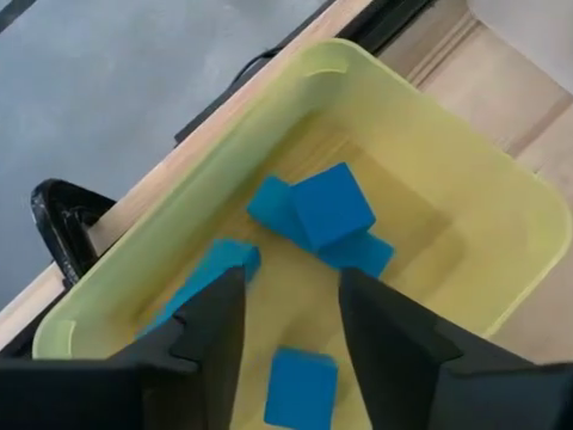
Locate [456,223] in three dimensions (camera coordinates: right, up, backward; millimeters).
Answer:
(89, -5, -208)

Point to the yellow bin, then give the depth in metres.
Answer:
[441,204], 0.208 metres

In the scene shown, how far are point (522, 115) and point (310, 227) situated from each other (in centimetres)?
14.2

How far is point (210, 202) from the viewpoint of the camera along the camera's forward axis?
0.637ft

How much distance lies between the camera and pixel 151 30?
1.218m

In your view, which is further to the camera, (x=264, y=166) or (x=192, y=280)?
(x=264, y=166)

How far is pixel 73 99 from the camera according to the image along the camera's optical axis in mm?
1188

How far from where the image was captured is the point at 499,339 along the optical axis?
19.6 cm

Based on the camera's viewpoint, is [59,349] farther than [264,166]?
No

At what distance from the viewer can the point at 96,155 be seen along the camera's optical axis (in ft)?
3.764

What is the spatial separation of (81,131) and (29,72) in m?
0.302

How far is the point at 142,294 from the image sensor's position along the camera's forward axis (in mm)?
204

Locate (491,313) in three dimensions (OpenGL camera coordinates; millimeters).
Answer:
(78, -38, -152)

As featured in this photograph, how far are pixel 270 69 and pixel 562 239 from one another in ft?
0.559

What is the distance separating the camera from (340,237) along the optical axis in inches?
6.56

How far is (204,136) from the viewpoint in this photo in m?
0.229

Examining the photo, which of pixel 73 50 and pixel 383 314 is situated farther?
pixel 73 50

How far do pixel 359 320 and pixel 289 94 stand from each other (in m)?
0.121
